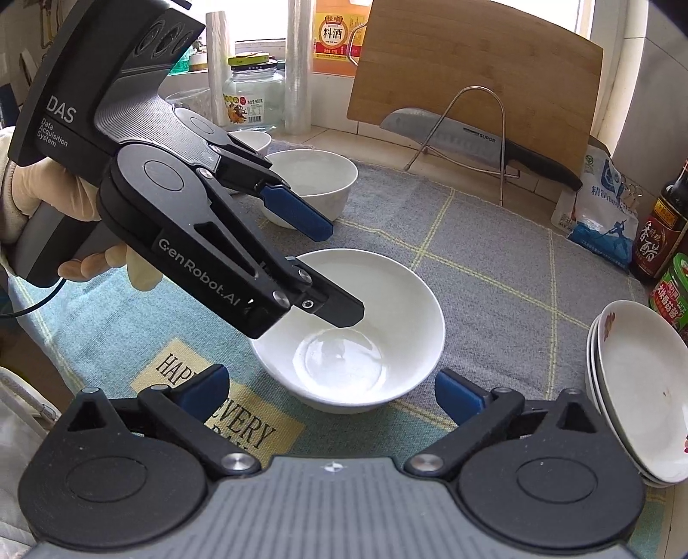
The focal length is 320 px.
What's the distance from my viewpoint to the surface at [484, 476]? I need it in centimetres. 4.8 centimetres
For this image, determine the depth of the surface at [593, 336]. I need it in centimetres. 19.0 centimetres
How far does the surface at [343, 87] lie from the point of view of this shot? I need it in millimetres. 473 millimetres
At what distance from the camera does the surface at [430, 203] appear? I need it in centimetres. 36.6 centimetres
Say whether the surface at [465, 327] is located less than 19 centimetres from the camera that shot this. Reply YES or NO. NO
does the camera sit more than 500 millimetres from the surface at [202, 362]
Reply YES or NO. NO
